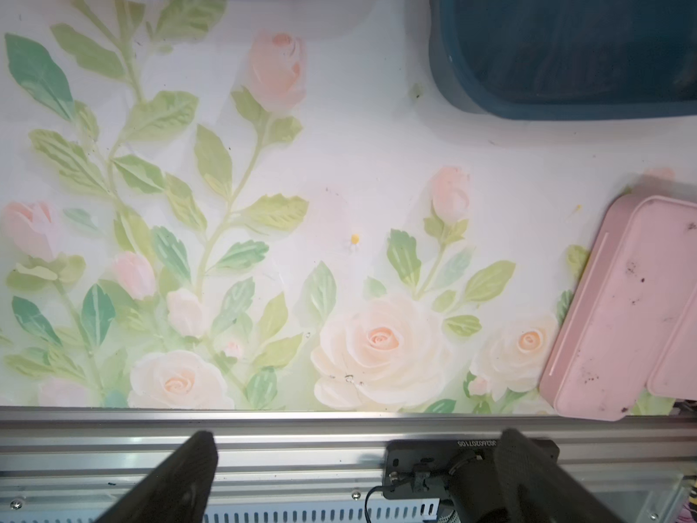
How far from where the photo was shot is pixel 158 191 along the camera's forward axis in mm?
233

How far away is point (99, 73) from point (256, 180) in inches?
4.72

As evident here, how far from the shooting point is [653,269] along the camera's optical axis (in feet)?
0.806

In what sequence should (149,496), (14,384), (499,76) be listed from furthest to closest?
(14,384), (499,76), (149,496)

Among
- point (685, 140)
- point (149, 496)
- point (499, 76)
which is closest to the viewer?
point (149, 496)

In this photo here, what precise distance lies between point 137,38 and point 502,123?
27.1cm

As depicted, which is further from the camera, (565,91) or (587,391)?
(587,391)

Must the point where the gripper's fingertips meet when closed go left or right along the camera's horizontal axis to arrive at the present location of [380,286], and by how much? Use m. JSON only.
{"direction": "right", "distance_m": 0.026}

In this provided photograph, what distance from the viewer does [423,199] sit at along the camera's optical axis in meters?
0.247

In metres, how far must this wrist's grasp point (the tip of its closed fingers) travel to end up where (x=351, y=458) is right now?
0.270

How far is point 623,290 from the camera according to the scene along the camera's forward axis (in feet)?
0.818

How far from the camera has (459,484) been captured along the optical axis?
279mm

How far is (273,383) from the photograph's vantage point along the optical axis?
0.936 ft

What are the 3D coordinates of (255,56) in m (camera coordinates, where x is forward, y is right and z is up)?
(0.213, -0.065, 0.135)

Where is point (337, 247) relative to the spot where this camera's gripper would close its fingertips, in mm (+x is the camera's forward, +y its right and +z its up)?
(160, -12, 65)

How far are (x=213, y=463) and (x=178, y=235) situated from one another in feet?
0.642

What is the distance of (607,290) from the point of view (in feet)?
0.815

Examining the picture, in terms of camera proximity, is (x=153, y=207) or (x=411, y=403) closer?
(x=153, y=207)

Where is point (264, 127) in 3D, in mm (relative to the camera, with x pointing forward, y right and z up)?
(225, -63, 94)

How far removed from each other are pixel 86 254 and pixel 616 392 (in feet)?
1.630

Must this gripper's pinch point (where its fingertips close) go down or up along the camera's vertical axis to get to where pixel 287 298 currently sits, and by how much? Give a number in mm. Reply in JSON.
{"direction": "up", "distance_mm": 23}

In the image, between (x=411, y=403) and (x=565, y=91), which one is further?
(x=411, y=403)

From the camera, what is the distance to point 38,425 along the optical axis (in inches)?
11.11

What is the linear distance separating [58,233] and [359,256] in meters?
0.239

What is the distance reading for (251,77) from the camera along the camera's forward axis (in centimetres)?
21.7

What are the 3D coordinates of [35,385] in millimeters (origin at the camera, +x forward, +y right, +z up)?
(270, -286, -106)

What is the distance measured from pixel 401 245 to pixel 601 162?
18.1 centimetres
